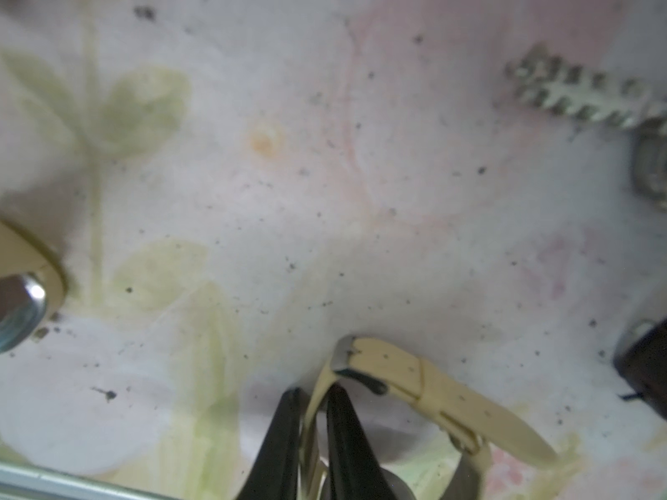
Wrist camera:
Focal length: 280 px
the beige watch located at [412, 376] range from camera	8cm
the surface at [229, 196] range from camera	7cm
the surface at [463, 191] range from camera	7cm
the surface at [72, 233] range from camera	7cm
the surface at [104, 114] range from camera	6cm
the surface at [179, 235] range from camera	7cm
